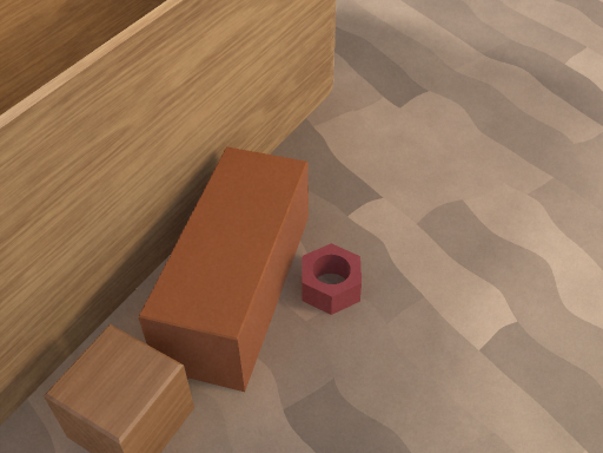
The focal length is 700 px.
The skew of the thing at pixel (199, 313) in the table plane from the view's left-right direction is 75°.
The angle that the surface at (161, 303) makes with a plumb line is 90°.
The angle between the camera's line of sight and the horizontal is 48°.
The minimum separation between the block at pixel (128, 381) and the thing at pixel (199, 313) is 0.3 in.
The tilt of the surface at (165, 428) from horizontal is 90°.
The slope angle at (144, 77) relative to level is 90°.
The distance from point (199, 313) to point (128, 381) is 1.7 in.
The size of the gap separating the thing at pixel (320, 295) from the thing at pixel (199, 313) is 0.3 in.
